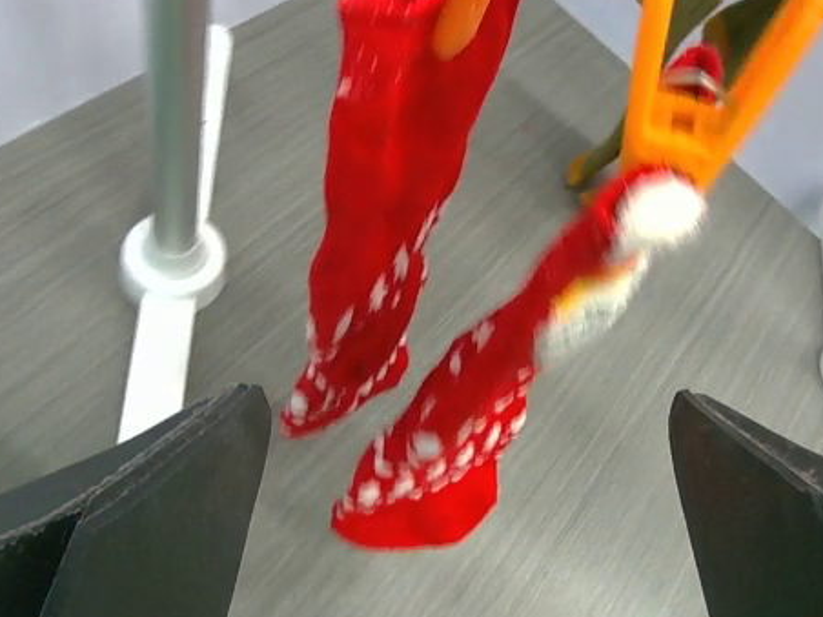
1. How far apart sideways are the gripper tips and the orange clip at column 683, row 131, and in what direction? Use mm.
Right 39 millimetres
2. If I'm looking through this camera, how far away is the orange clip at column 683, row 131? Use mm.
126 millimetres
